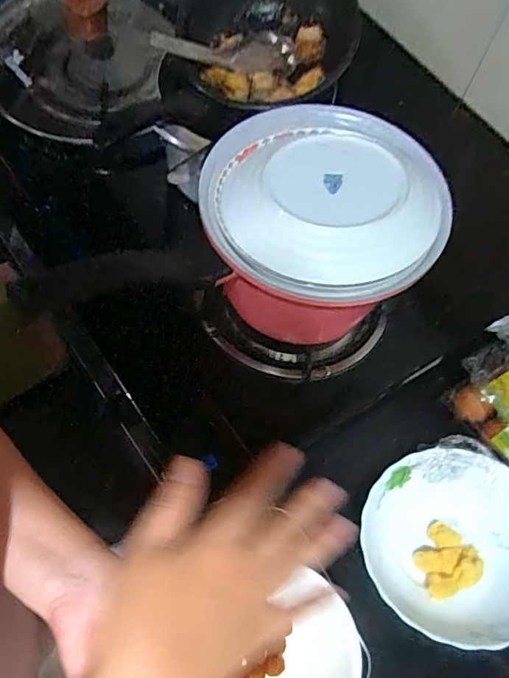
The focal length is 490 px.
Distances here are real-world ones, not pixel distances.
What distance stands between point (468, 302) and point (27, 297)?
508 mm

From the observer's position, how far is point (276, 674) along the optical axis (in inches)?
15.47

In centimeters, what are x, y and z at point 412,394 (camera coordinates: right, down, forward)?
(18.5, 8.6, 60.9)

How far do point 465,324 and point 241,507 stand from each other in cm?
40.1

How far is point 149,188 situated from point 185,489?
471mm

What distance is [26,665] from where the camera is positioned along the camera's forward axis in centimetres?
34.3

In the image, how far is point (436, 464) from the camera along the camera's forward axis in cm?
52.1

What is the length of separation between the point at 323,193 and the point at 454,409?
302 millimetres

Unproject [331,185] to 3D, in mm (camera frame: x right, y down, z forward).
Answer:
(56, -100, 443)

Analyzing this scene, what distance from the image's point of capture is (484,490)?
52.0 centimetres

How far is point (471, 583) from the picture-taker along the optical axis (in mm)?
469

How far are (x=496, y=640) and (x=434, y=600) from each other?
6.7cm

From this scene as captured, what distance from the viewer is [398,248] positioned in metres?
0.412

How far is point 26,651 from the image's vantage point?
0.349 metres

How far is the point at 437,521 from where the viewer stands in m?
0.520

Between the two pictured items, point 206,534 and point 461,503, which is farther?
point 461,503

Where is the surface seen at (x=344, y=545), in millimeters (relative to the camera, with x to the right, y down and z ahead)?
(57, 136, 291)

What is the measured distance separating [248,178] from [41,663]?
17.84 inches

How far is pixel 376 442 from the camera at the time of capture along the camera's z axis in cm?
62.8
